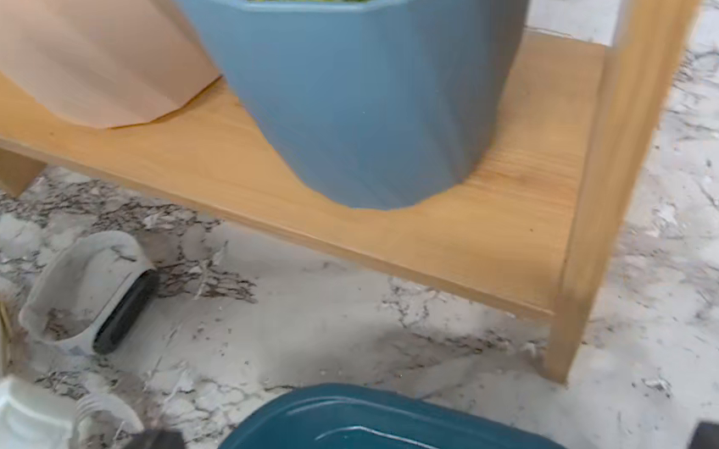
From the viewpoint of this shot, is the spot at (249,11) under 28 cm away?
yep
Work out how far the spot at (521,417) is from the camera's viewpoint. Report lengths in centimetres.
28.0
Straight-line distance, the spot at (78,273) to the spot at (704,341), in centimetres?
34.8
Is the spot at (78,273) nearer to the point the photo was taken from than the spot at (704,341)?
nope
